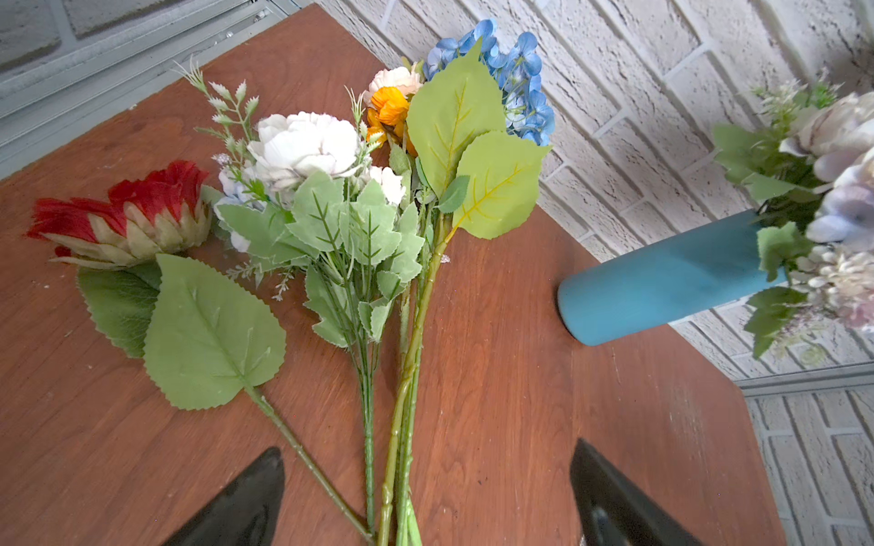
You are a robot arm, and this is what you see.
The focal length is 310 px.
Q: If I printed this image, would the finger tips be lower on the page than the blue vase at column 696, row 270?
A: yes
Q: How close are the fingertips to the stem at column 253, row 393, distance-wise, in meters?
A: 0.155 m
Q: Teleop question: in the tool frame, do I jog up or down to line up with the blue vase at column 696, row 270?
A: down
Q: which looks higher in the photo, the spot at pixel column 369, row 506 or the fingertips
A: the fingertips
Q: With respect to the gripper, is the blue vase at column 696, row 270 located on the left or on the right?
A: right
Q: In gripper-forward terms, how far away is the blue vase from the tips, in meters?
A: 0.223 m
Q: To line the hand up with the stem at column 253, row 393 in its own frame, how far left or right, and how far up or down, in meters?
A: 0.112 m left; 0.060 m down
